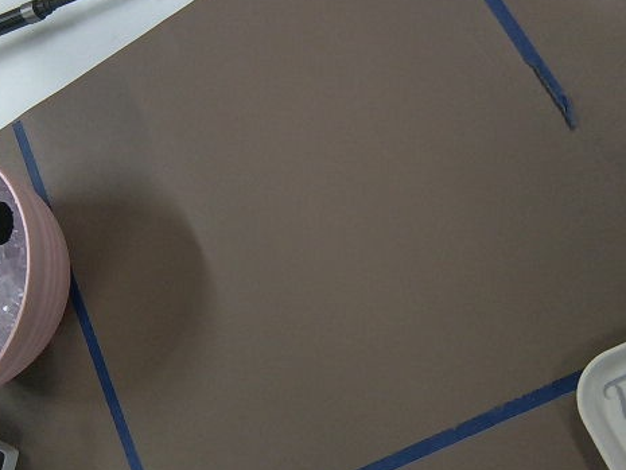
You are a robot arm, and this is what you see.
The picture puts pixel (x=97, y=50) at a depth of 67.0 centimetres.
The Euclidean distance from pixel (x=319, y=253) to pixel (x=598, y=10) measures 25.5 centimetres.
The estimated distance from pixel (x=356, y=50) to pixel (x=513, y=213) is 17.1 centimetres.
